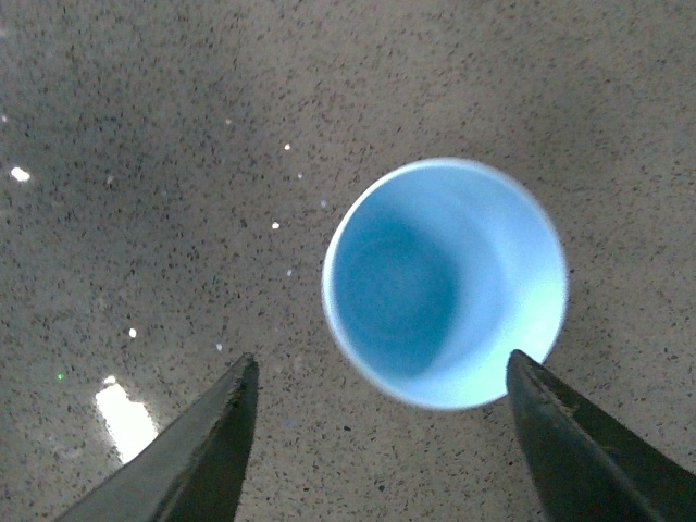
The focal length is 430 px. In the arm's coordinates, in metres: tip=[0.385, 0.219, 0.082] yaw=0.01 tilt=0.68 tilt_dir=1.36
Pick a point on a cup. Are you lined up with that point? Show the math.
Cup: pixel (445, 284)
Going straight down, the gripper lands at: (319, 341)
Error right in the image ≈ 0.064 m
Error up in the image ≈ 0.030 m
Image right, in the arm's axes = (cos(yaw), sin(yaw)) = (cos(0.01), sin(0.01)) = (1.000, 0.010)
Image up, in the arm's axes = (-sin(yaw), cos(yaw)) = (-0.010, 1.000)
Move = error right × image right + error up × image up = 0.064 × (1.000, 0.010) + 0.030 × (-0.010, 1.000) = (0.064, 0.031) m
Target = tip + move = (0.385, 0.219) + (0.064, 0.031) = (0.449, 0.250) m
Distance to move = √(0.064² + 0.031²) = 0.071 m
Lined up (within 0.02 m)? 0.071 ≥ 0.02, so no
